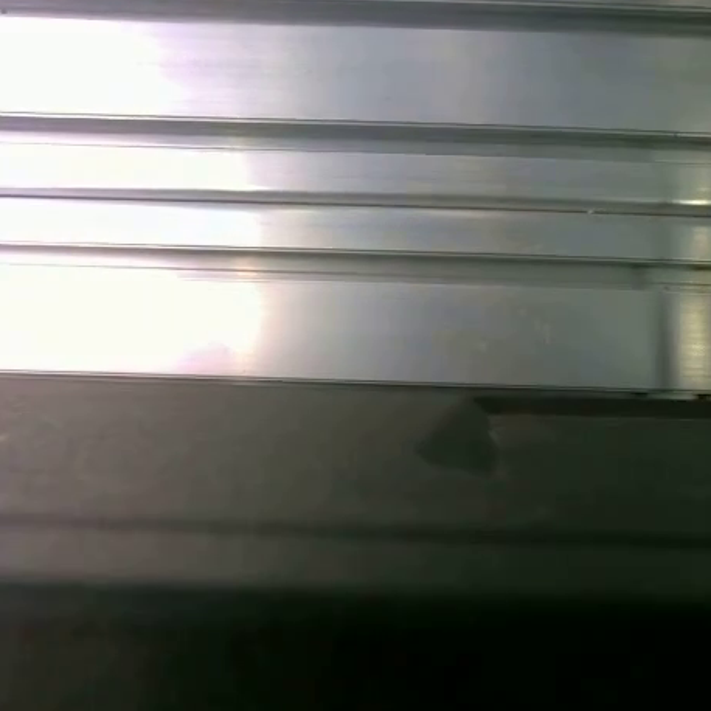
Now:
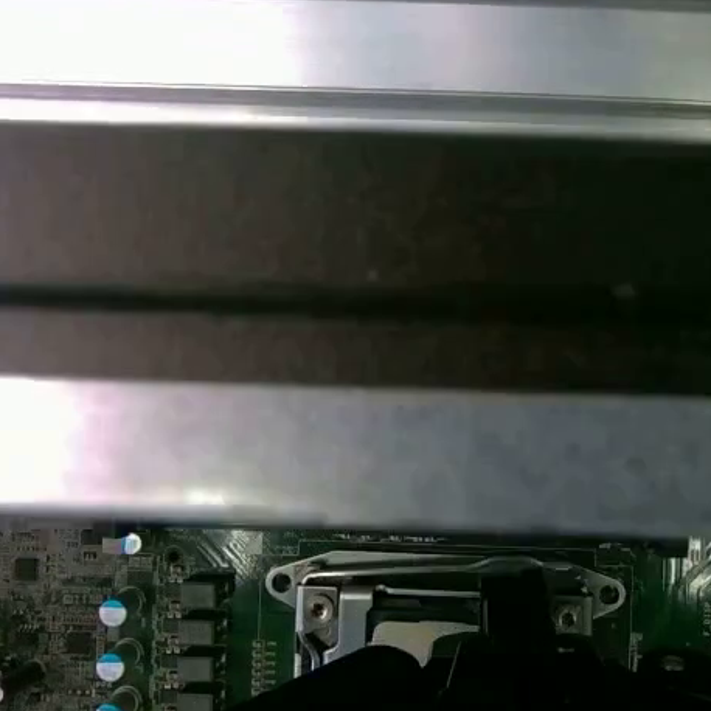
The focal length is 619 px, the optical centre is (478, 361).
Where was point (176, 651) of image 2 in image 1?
out of view
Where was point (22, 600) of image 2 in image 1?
out of view
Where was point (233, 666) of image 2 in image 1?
out of view
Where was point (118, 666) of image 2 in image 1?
out of view
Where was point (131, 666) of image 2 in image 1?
out of view
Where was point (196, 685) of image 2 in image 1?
out of view
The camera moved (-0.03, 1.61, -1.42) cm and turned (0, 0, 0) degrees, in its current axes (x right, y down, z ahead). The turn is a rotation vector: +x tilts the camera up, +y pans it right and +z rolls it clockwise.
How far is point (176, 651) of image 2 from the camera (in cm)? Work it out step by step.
In image 1: out of view, so can't triangulate
Estimated depth ≈ 17.5 cm
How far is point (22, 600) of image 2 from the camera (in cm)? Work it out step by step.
In image 1: out of view, so can't triangulate
Estimated depth ≈ 17.6 cm
